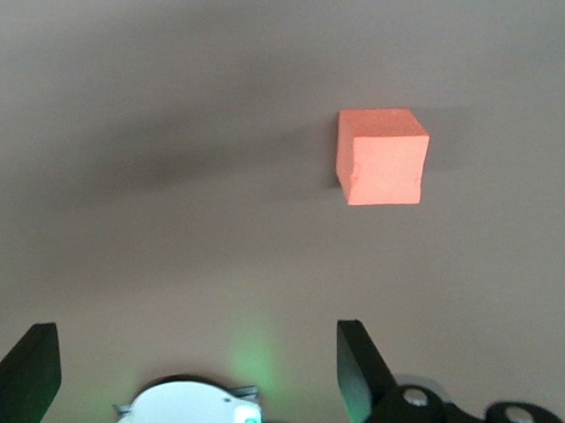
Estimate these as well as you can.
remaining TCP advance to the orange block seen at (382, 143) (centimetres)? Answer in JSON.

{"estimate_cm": 20.4}

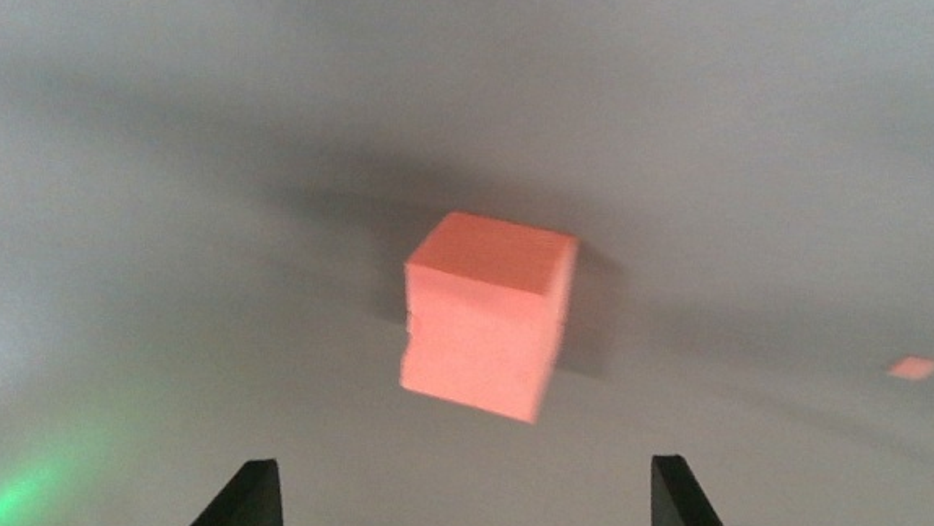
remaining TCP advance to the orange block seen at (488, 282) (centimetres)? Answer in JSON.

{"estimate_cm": 8.7}

